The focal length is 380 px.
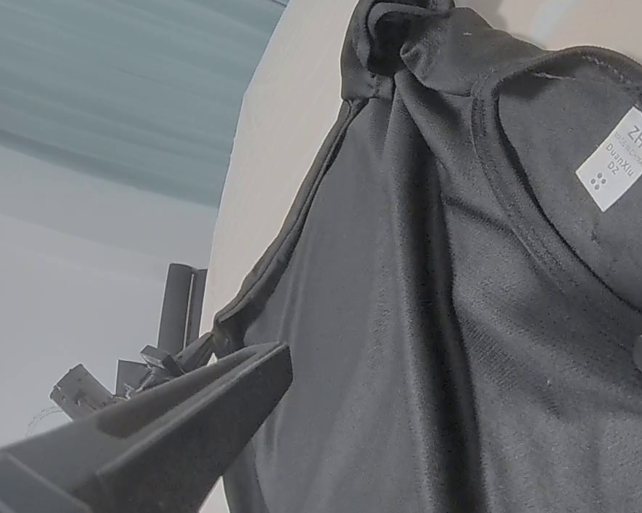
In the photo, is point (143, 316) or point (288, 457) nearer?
point (288, 457)

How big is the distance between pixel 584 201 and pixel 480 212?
0.150 ft

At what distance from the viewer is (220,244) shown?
100.2cm

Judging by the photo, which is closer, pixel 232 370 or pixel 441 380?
pixel 232 370

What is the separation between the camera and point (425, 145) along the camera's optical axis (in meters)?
0.178

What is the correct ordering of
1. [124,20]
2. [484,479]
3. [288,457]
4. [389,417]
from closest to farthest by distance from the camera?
[484,479]
[389,417]
[288,457]
[124,20]

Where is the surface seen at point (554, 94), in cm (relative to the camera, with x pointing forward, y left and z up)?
(11.3, -8.6, 5.9)

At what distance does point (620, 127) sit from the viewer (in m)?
0.088

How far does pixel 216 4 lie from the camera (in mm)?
1422

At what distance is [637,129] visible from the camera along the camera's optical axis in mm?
82

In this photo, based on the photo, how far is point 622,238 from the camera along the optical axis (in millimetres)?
89

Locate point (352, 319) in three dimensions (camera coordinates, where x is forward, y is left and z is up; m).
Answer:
(0.243, -0.019, -0.039)

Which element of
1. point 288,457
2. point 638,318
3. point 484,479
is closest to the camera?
point 638,318

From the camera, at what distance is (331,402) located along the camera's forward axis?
0.849 feet

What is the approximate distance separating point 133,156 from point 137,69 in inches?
26.90

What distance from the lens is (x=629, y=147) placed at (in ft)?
0.281

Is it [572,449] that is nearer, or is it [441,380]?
[572,449]

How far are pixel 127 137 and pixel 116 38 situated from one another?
2.194 feet

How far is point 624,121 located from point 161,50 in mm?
1996

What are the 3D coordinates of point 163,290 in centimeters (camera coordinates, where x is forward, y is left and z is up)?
(263.9, 105.7, -25.2)

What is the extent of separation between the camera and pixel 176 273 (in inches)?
99.91

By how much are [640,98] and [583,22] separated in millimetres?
49

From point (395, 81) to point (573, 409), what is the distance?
0.616 feet
